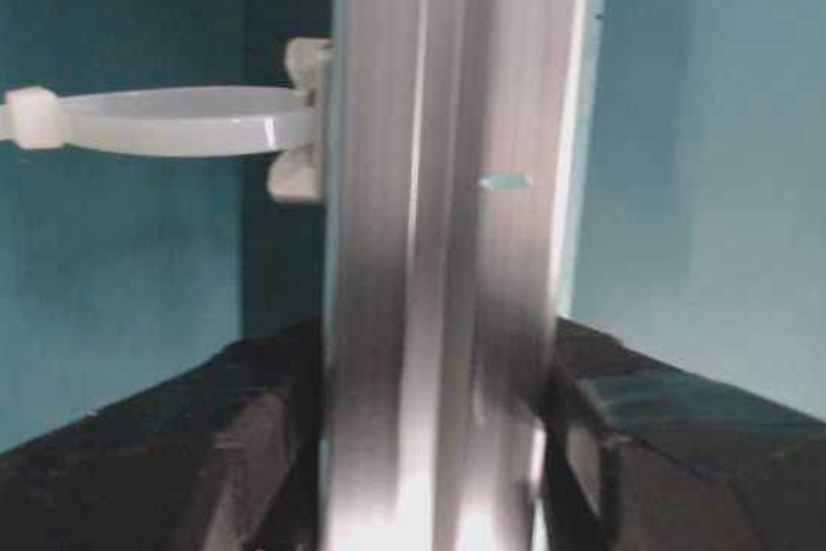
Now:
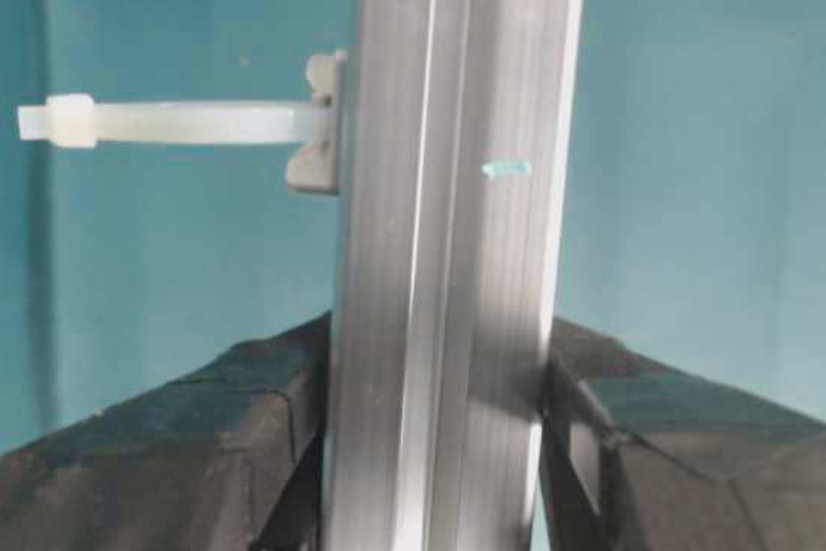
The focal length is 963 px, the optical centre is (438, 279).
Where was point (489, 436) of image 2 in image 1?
moved
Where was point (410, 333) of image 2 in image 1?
moved
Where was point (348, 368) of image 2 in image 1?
moved
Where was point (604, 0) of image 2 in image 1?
out of view
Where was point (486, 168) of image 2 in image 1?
moved
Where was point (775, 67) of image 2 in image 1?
out of view
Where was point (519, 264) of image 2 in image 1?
moved
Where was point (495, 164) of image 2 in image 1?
moved
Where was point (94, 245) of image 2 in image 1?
out of view
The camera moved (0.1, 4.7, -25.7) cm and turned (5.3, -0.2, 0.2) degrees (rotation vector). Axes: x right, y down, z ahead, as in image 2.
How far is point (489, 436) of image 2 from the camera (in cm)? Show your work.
In image 1: it moved, so can't triangulate
Depth by eye ≈ 12.6 cm
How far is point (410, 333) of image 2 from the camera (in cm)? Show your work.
In image 1: it moved, so can't triangulate
Depth by eye ≈ 12.3 cm
